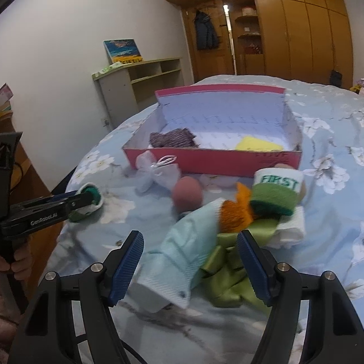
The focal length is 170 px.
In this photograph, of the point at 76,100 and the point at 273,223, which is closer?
the point at 273,223

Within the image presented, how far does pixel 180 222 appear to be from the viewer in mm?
155

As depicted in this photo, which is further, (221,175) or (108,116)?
(108,116)

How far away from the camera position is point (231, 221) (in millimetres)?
143

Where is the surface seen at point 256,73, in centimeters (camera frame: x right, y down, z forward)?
(123.2, -188.4, 232.4)

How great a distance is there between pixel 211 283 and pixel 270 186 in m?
0.11

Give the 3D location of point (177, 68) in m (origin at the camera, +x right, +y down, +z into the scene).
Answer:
(-0.071, -1.489, 1.906)

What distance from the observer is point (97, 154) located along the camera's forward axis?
38.9 cm

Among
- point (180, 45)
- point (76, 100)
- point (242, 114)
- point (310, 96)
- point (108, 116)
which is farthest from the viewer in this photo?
point (180, 45)

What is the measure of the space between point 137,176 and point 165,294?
0.21 meters

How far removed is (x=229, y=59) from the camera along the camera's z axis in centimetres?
252.6

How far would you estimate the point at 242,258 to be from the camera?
98 mm

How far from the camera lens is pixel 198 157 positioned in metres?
0.24

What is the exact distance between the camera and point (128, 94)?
1302 mm

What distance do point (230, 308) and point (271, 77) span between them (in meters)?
1.46

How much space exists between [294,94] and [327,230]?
737 millimetres

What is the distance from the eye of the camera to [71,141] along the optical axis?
1227 mm
